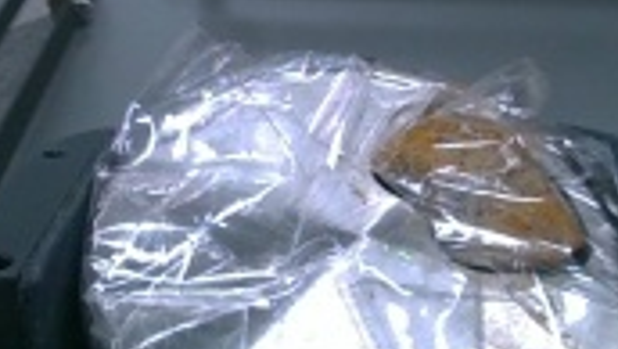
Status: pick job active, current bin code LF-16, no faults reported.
What distance is there between the point seen at (339, 300) and pixel (303, 246)? (in metres)

Estimated: 0.007 m.

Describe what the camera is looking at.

A large bundle of crinkled, shiny clear plastic fills most of the view, with bright reflections across it. An orange-brown item with dark edges shows through the plastic on the right. Behind it is a plain grey surface, with dark grey parts at the left.

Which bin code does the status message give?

LF-16

Need depth of pixel (303, 246) from the camera. (in metres)

Around 0.079 m.

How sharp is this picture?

Blurry and low resolution

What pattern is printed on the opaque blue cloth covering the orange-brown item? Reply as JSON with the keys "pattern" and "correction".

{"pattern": null, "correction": "The orange-brown item is not under an opaque blue cloth; it is seen through clear, shiny plastic."}

